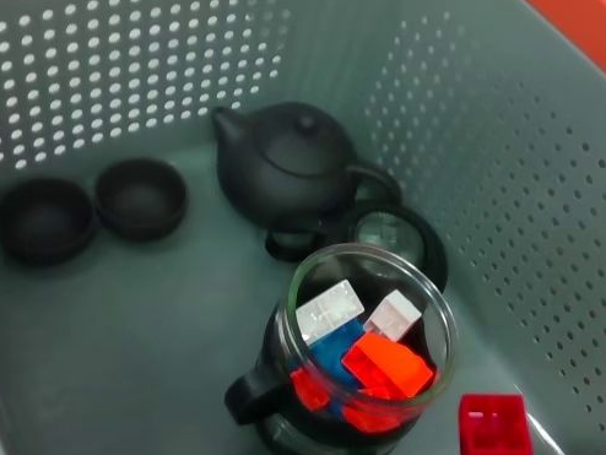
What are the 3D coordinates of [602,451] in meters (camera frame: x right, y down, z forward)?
(0.147, 0.110, 0.366)

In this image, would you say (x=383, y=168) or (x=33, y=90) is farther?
(x=383, y=168)

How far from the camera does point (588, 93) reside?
1.004 feet

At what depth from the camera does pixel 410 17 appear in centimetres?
36.7

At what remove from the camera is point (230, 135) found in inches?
16.21

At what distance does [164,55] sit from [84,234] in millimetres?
99

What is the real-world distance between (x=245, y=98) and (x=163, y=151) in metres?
0.06

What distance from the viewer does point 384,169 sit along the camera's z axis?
0.44 meters

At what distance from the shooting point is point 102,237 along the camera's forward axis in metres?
0.40

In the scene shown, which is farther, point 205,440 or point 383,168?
point 383,168

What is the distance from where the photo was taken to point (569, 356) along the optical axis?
0.36 meters

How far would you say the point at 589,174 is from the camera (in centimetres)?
31.9

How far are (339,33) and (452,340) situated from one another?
0.18 meters

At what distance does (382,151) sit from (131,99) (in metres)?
0.14

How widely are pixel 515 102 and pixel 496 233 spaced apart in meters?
0.07

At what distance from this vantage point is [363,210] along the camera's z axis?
0.39 metres

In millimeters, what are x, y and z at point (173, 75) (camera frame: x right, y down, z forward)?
(-67, -79, 387)

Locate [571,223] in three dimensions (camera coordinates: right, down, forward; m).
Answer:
(0.122, -0.002, 0.336)

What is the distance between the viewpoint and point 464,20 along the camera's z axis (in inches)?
13.45

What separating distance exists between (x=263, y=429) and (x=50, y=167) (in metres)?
0.17

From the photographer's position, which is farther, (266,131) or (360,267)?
(266,131)
